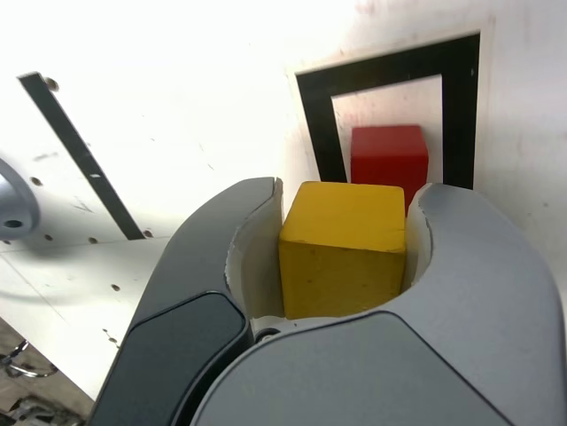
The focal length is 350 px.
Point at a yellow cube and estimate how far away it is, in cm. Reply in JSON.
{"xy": [343, 232], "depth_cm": 10.9}
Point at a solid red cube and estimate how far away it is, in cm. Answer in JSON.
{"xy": [388, 155], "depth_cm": 18.3}
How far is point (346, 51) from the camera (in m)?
0.190
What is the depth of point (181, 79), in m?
0.218
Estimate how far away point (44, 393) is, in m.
2.414
